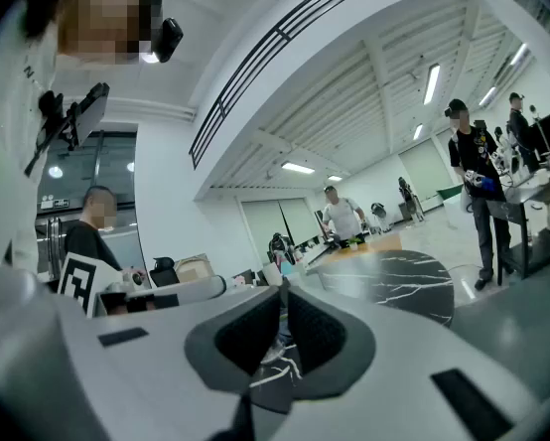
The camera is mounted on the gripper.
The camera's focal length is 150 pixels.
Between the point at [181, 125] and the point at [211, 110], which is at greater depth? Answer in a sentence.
The point at [181, 125], it's more distant.

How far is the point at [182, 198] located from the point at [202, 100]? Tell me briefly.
Around 2.38 m, point to point.

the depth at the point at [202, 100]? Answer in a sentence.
That's 2.75 m.

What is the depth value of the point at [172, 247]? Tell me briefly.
2.42 m or so.

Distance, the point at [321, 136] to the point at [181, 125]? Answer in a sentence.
That's roughly 3.37 m.

